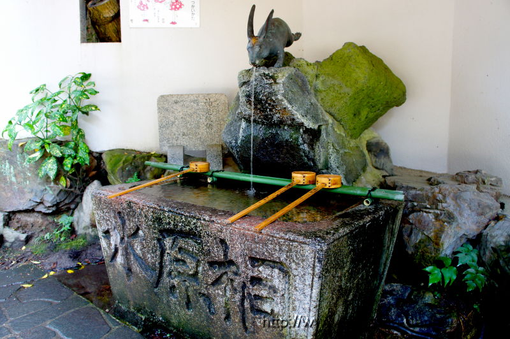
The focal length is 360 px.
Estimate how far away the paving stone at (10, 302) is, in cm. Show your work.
Opposite edges: (0, 304), (20, 301)
Actual span ≈ 19.8 cm
Apparent span = √((20 − 0)² + (304 − 301)²) = 20 px
Distance = focal length × actual span ÷ apparent span = 360 × 19.8 ÷ 20 = 356.4 cm
